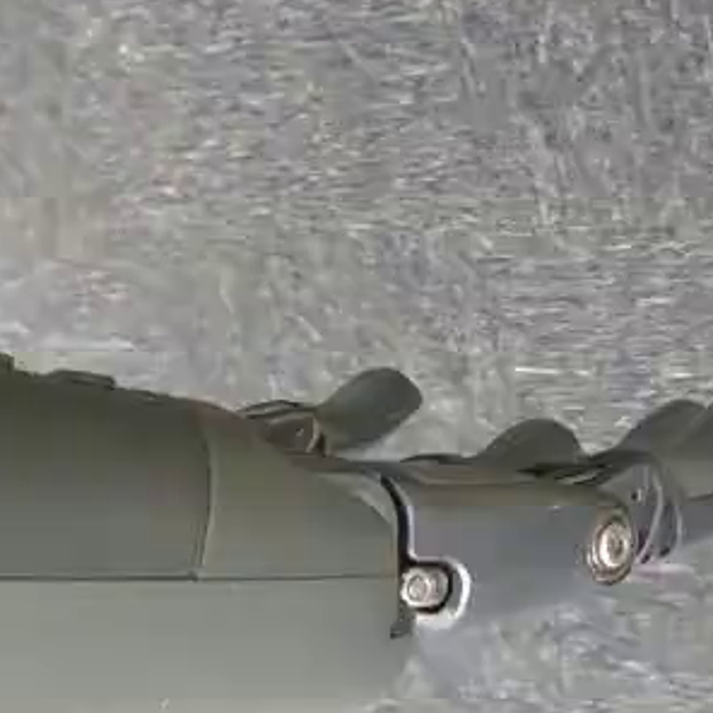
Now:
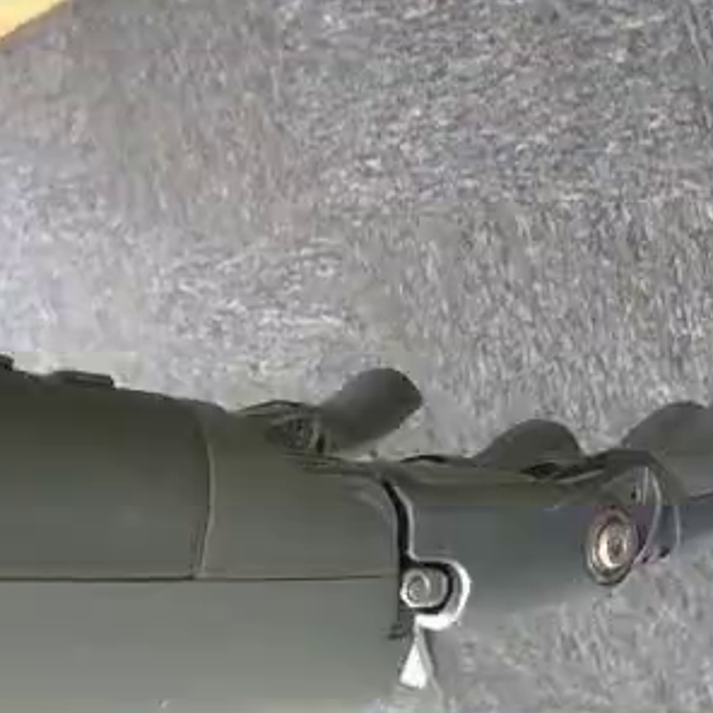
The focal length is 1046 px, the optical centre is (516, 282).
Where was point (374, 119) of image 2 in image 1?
[169, 147]
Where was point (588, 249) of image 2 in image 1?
[376, 275]
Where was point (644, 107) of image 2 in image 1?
[427, 146]
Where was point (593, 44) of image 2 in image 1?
[382, 88]
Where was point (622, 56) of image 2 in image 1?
[408, 100]
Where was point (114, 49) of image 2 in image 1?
out of view
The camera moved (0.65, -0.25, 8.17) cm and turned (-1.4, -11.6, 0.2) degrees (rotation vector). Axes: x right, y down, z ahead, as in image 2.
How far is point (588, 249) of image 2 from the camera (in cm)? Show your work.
Same point in image 1: (376, 275)
Lens distortion: small
Corrected for the turn = (376, 275) rotated by (1.4, 11.6, -0.2) degrees = (589, 250)
Disparity in x = 589 - 588 = 1 px, too small to triangulate
Depth by eye: about 89.8 cm
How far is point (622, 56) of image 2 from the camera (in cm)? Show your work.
Same point in image 1: (408, 100)
Lens distortion: small
Corrected for the turn = (408, 100) rotated by (1.4, 11.6, -0.2) degrees = (620, 74)
Disparity in y = 74 - 56 = 18 px
Pixels from centre = 74 - 282 = -208 px
Depth = (focal length * move down - pixels from centre * move ahead) / disparity = (1046 * (-0.25) - (-208) * 8.17) / 18 = (-261.5 - (-1699.36)) / 18 = 1437.86 / 18 = 79.9 cm
